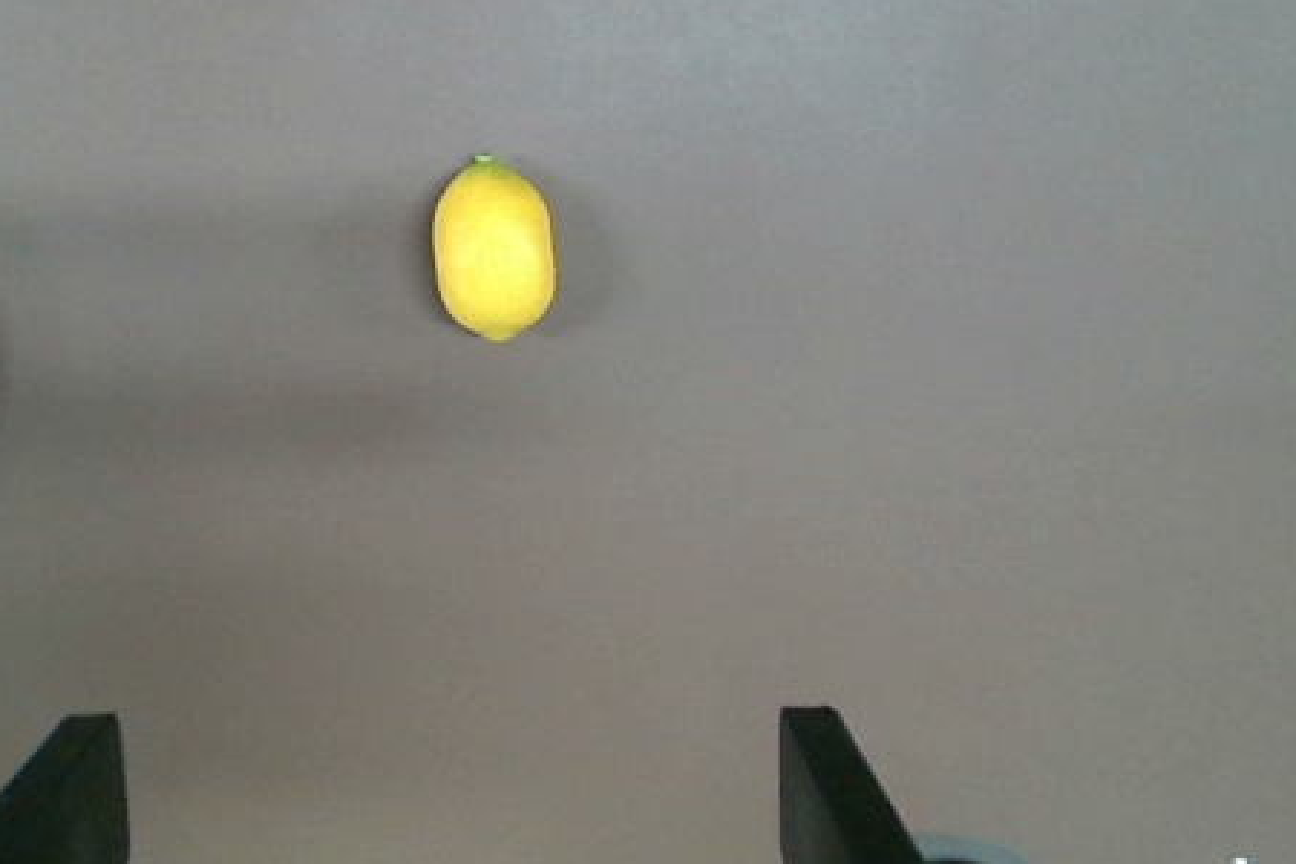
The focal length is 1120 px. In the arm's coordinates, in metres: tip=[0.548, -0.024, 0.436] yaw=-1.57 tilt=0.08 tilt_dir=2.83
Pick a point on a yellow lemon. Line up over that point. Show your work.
Yellow lemon: at (496, 249)
Spot straight below the gripper: (517, 286)
Error right in the image: about -0.010 m
Error up in the image: about 0.018 m
Image right, in the arm's axes = (cos(yaw), sin(yaw)) = (cos(-1.57), sin(-1.57)) = (0.001, -1.000)
Image up, in the arm's axes = (-sin(yaw), cos(yaw)) = (1.000, 0.001)
Move = error right * image right + error up * image up = -0.010 * (0.001, -1.000) + 0.018 * (1.000, 0.001) = (0.018, 0.010) m
New position = tip + move = (0.548, -0.024) + (0.018, 0.010) = (0.566, -0.014) m
Distance to move = sqrt(0.018^2 + 0.010^2) = 0.021 m
Lined up already (within 0.02 m)? 0.021 >= 0.02, so no
